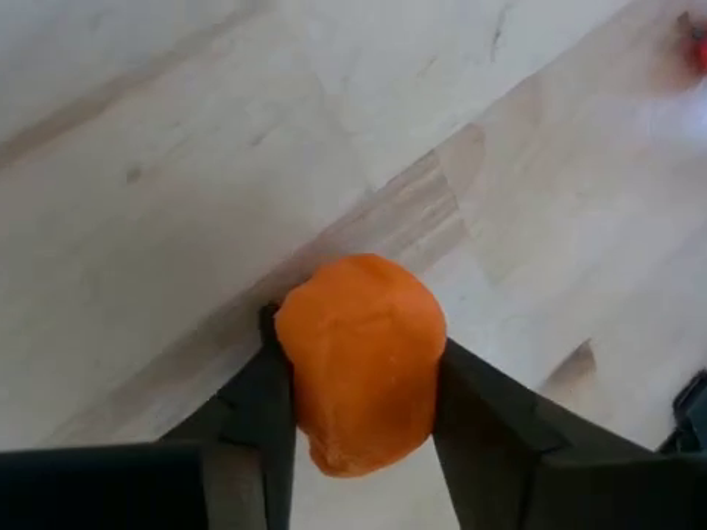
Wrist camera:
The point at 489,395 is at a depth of 7.6 centimetres.
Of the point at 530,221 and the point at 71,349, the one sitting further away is the point at 530,221.
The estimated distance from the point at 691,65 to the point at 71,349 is 20.1 centimetres.
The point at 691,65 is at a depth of 16.6 centimetres.
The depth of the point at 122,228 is 8.6 centimetres.
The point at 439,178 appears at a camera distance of 12.3 centimetres.
